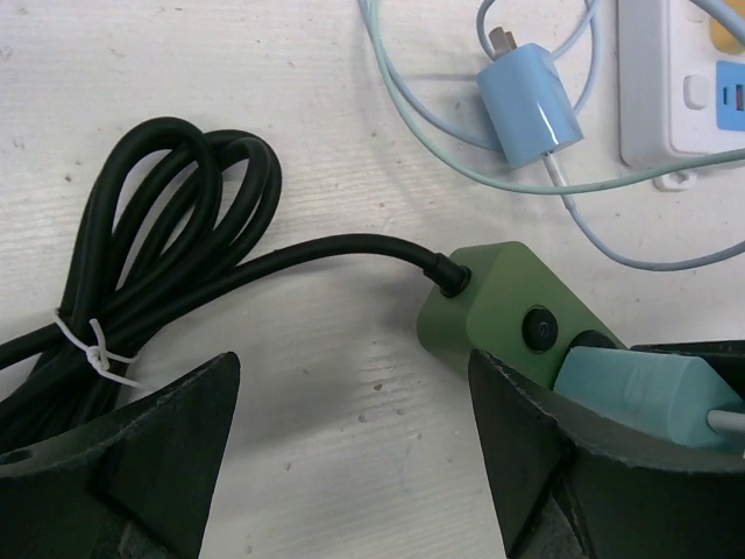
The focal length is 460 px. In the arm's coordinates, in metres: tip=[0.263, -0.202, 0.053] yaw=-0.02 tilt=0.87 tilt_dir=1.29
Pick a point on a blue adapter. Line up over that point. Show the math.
Blue adapter: at (524, 93)
Where the gripper would land: (328, 340)
Gap right in the image ≈ 0.070 m
Gap up in the image ≈ 0.099 m
Image right, in the arm's axes = (cos(yaw), sin(yaw)) = (cos(-0.02), sin(-0.02)) = (1.000, -0.020)
Image up, in the arm's axes = (-sin(yaw), cos(yaw)) = (0.020, 1.000)
Move = gap right × image right + gap up × image up = 0.070 × (1.000, -0.020) + 0.099 × (0.020, 1.000) = (0.072, 0.098) m
Goal = tip + move = (0.263, -0.202) + (0.072, 0.098) = (0.335, -0.104) m
Length of the move = √(0.072² + 0.098²) = 0.122 m
Lined up to begin with (within 0.02 m)? 0.122 ≥ 0.02, so no
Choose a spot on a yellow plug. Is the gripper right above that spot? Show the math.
Yellow plug: at (723, 40)
Where the gripper would land: (328, 340)
Gap right in the image ≈ 0.184 m
Gap up in the image ≈ 0.141 m
Image right, in the arm's axes = (cos(yaw), sin(yaw)) = (cos(-0.02), sin(-0.02)) = (1.000, -0.020)
Image up, in the arm's axes = (-sin(yaw), cos(yaw)) = (0.020, 1.000)
Move = gap right × image right + gap up × image up = 0.184 × (1.000, -0.020) + 0.141 × (0.020, 1.000) = (0.187, 0.137) m
Goal = tip + move = (0.263, -0.202) + (0.187, 0.137) = (0.450, -0.065) m
Length of the move = √(0.187² + 0.137²) = 0.232 m
Lined up (within 0.02 m)? 0.232 ≥ 0.02, so no
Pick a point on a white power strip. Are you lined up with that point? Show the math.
White power strip: at (681, 86)
Where the gripper would land: (328, 340)
Gap right in the image ≈ 0.164 m
Gap up in the image ≈ 0.117 m
Image right, in the arm's axes = (cos(yaw), sin(yaw)) = (cos(-0.02), sin(-0.02)) = (1.000, -0.020)
Image up, in the arm's axes = (-sin(yaw), cos(yaw)) = (0.020, 1.000)
Move = gap right × image right + gap up × image up = 0.164 × (1.000, -0.020) + 0.117 × (0.020, 1.000) = (0.166, 0.114) m
Goal = tip + move = (0.263, -0.202) + (0.166, 0.114) = (0.429, -0.088) m
Length of the move = √(0.166² + 0.114²) = 0.201 m
Lined up (within 0.02 m)? 0.201 ≥ 0.02, so no
